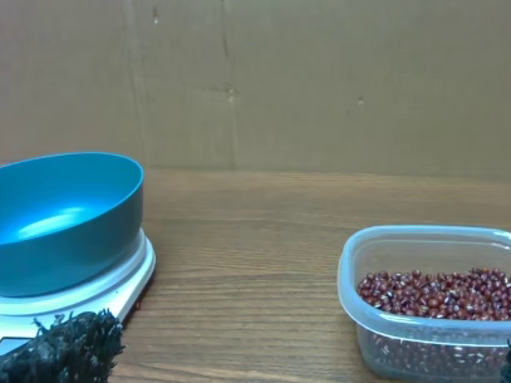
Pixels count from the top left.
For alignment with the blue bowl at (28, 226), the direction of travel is left.
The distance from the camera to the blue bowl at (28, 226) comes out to 39.7 centimeters.
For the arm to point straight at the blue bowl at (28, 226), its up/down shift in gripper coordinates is 13.1 centimeters down.
